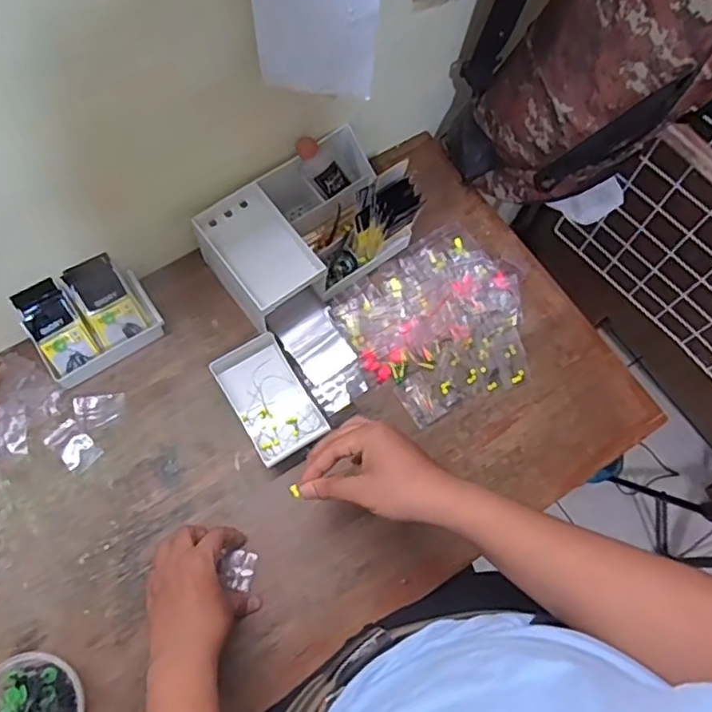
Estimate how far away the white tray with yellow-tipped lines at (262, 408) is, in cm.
72.6
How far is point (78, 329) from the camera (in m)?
0.689
